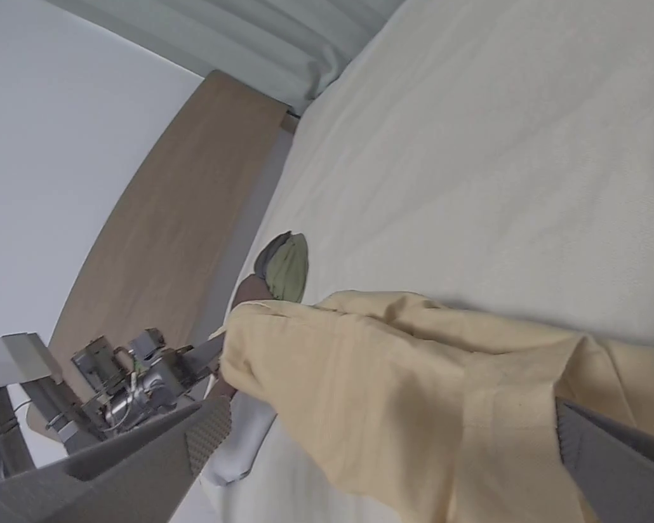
> Identify whichever of the spot at pixel (494, 154) and the spot at pixel (340, 137) lies farther from the camera.
The spot at pixel (340, 137)
> Identify whichever of the spot at pixel (248, 143) and the spot at pixel (357, 98) lies farther from the camera.
The spot at pixel (248, 143)
> Identify whichever of the spot at pixel (494, 253) and the spot at pixel (617, 321) lies farther from the camera.
The spot at pixel (494, 253)
> How far does the spot at pixel (340, 137) sit from the spot at pixel (357, 98)? (Unit: inches)
Approx. 5.2 in
> Please compute the straight-line distance between the spot at pixel (219, 231) and the spot at pixel (494, 253). (Unit: inches)
Approx. 41.5 in
> What's the depth to the spot at pixel (219, 231)? (Unit: inches)
Approx. 45.3 in
> Let me check the distance from the spot at pixel (617, 321) to the spot at pixel (248, 143). (Unit: inches)
Approx. 53.5 in
